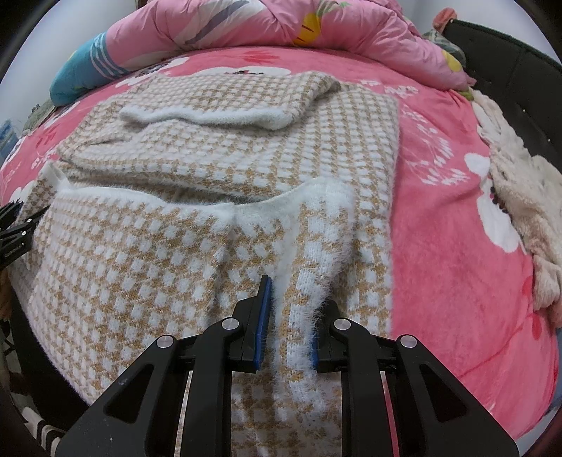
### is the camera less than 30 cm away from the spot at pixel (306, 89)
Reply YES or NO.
YES.

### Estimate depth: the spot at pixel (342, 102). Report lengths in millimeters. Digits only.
186

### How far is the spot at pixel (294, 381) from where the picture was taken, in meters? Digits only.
0.071

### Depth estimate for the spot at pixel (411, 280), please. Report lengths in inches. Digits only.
5.0

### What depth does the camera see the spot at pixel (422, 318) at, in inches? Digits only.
4.5

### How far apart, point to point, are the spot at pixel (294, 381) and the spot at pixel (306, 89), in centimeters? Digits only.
22.5

